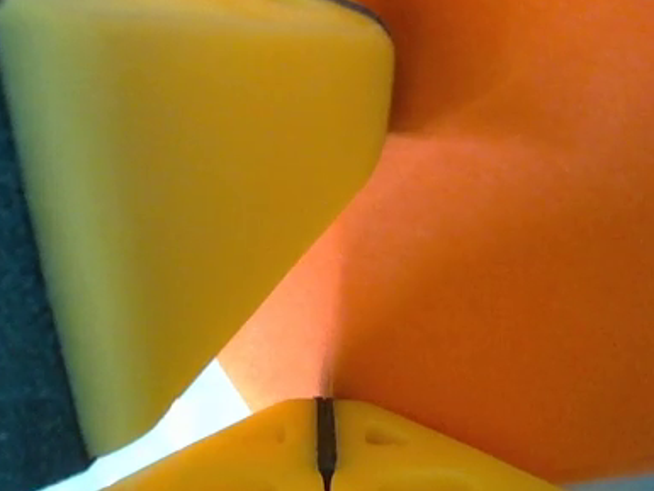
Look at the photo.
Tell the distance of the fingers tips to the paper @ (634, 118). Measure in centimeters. around 6.1 centimeters
